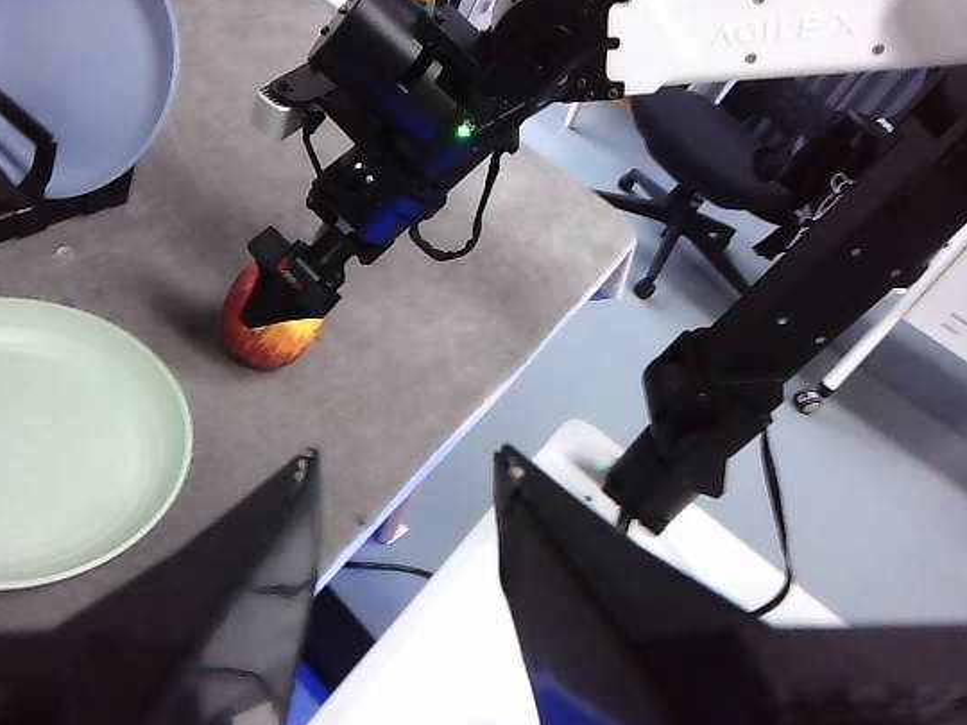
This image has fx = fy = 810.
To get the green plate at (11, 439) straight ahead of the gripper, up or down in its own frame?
Shift down.
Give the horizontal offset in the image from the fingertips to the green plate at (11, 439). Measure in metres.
It comes to 0.232 metres to the left.
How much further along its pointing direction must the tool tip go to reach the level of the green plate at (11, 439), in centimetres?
31.4 centimetres in the pointing direction.
